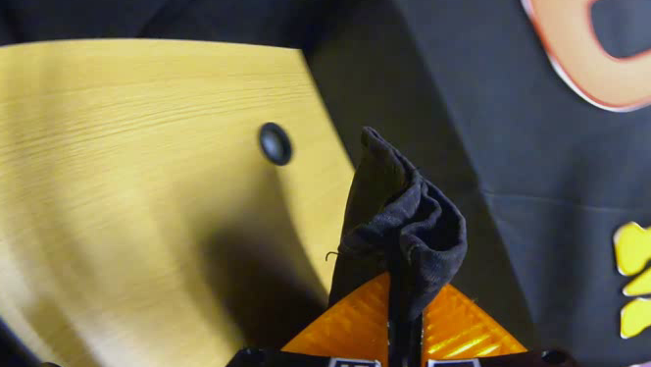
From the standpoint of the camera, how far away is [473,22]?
0.302m

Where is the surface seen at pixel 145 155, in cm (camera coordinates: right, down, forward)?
(-14.8, -1.9, 22.3)

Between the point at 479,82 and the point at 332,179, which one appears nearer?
the point at 479,82

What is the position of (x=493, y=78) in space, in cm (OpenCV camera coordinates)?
(19.7, -14.2, 31.6)

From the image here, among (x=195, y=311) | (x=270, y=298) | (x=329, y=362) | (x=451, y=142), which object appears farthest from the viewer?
(x=451, y=142)

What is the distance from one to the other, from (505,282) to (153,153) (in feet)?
1.578

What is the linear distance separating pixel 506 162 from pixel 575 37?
208 millimetres

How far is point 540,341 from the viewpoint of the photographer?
40.1 cm

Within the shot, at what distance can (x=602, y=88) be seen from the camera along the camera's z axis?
25.4 cm

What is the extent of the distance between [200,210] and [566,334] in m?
0.584

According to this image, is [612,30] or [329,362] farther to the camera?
[612,30]

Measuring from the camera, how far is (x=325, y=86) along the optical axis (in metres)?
0.462

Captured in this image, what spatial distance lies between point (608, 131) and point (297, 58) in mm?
472

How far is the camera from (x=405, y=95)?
0.381m

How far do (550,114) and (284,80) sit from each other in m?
0.360

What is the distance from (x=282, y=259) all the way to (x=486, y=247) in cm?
28.3

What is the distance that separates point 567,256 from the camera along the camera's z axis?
33.7 cm

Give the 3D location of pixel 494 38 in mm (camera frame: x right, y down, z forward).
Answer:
(195, -198, 298)

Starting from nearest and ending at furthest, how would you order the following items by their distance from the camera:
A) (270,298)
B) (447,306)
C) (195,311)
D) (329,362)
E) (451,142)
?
(329,362) → (447,306) → (195,311) → (270,298) → (451,142)

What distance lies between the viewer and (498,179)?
1.159 ft

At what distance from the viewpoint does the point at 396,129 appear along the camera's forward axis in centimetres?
40.8

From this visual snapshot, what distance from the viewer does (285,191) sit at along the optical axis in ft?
1.147
